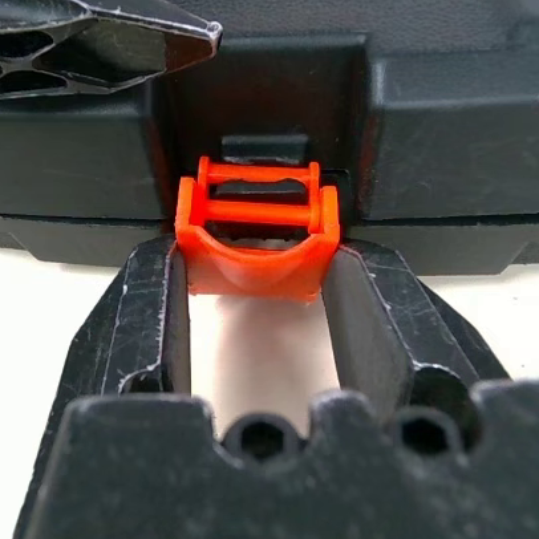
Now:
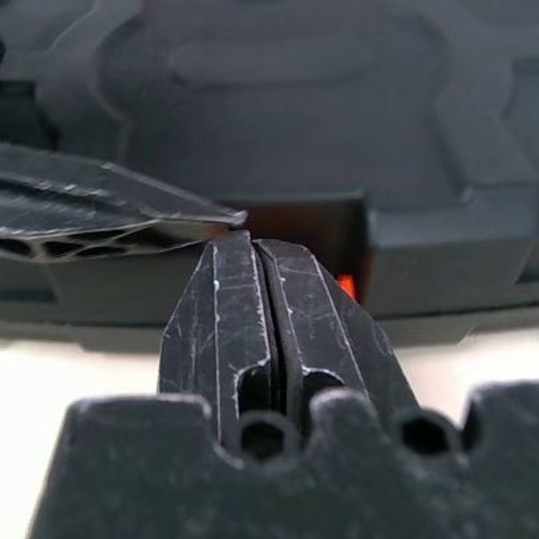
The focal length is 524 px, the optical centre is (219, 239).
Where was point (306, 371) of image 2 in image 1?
on the gripper
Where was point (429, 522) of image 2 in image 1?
on the gripper
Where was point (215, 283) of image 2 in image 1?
on the gripper
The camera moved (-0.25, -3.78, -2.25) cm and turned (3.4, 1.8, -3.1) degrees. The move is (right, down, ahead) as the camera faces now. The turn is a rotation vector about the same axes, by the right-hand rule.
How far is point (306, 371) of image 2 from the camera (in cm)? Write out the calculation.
Same point in image 1: it moves with the camera, so can't triangulate
Depth ≈ 6.1 cm
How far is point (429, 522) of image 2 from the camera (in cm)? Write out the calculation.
Same point in image 1: it moves with the camera, so can't triangulate
Depth ≈ 4.0 cm
